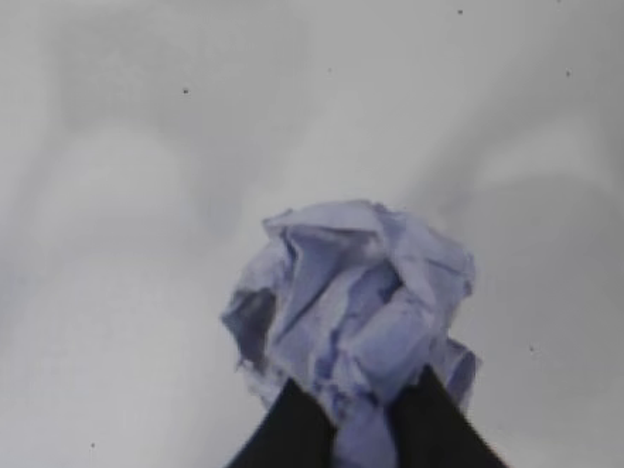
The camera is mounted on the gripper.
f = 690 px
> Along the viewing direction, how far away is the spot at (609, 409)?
19.1 centimeters
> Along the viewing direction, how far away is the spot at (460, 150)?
18.2 centimeters
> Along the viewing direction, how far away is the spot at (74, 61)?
17.9 centimeters
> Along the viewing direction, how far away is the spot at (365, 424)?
9.4 centimeters
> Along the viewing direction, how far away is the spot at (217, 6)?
17.7 centimeters
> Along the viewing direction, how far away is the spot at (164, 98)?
18.0 centimeters
